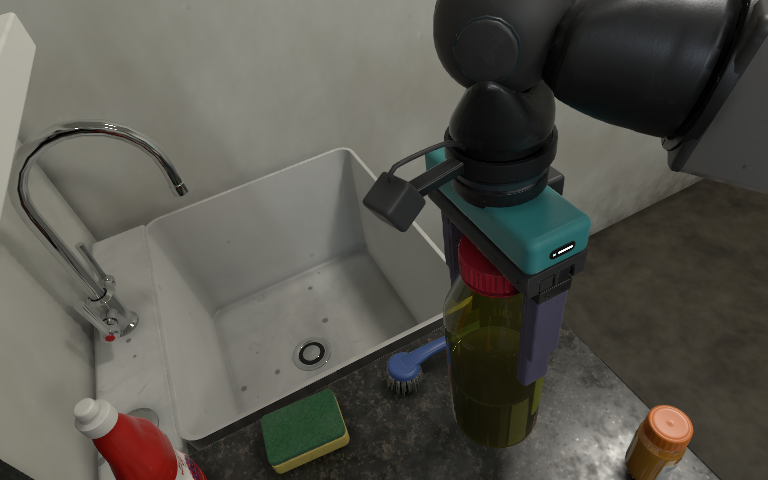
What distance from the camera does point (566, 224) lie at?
28.7 centimetres

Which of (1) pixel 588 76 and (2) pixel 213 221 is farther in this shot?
(2) pixel 213 221

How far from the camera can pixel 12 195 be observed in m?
0.64

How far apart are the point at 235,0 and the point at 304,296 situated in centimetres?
68.7

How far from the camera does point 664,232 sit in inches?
76.92

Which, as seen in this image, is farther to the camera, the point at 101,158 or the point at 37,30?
the point at 101,158

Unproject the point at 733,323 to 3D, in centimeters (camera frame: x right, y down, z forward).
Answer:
(117.0, 27.9, 162.2)

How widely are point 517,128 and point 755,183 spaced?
0.11 meters

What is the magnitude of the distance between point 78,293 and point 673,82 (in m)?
0.95

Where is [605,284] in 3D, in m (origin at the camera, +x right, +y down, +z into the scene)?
(0.828, 0.166, 1.811)

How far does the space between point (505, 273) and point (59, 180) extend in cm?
98.8

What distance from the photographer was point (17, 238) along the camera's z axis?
0.73 m

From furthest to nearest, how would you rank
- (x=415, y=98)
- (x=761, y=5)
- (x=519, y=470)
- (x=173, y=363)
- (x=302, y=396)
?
1. (x=415, y=98)
2. (x=173, y=363)
3. (x=302, y=396)
4. (x=519, y=470)
5. (x=761, y=5)

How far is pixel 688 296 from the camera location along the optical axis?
5.650 ft

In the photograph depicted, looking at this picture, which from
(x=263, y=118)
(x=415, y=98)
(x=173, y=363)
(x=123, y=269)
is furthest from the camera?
(x=415, y=98)

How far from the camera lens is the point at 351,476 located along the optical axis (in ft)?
1.85

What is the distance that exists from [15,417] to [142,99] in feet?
2.06

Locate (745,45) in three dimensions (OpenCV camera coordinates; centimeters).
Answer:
(14.3, -7.7, 19.2)

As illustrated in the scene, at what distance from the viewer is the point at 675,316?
1.67 metres

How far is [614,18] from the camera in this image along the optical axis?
21.2 centimetres

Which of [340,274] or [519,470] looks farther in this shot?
[340,274]

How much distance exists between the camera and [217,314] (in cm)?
124.2

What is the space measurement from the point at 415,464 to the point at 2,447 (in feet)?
1.44
